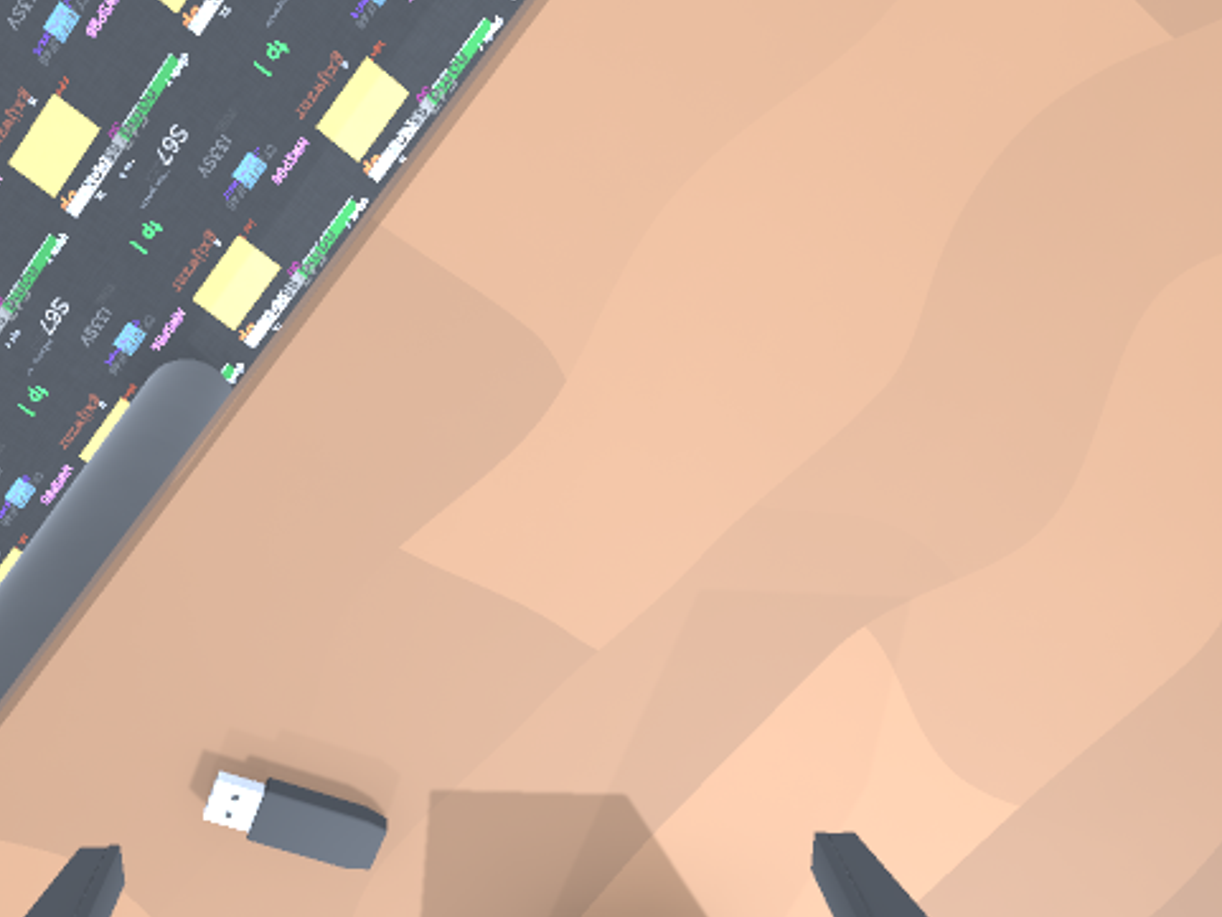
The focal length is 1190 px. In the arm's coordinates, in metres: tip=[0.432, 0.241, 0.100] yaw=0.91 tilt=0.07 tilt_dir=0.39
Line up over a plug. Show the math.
Plug: at (298, 821)
Going straight down, the gripper lands at: (430, 532)
Gap right in the image: about -0.035 m
Gap up in the image: about -0.073 m
Image right, in the arm's axes = (cos(yaw), sin(yaw)) = (cos(0.91), sin(0.91)) = (0.614, 0.790)
Image up, in the arm's axes = (-sin(yaw), cos(yaw)) = (-0.790, 0.614)
Move = gap right * image right + gap up * image up = -0.035 * (0.614, 0.790) + (-0.073) * (-0.790, 0.614) = (0.036, -0.072) m
Goal = tip + move = (0.432, 0.241) + (0.036, -0.072) = (0.468, 0.169) m
Length of the move = sqrt(0.036^2 + (-0.072)^2) = 0.080 m
Lined up before moving (within 0.02 m)? 0.080 >= 0.02, so no
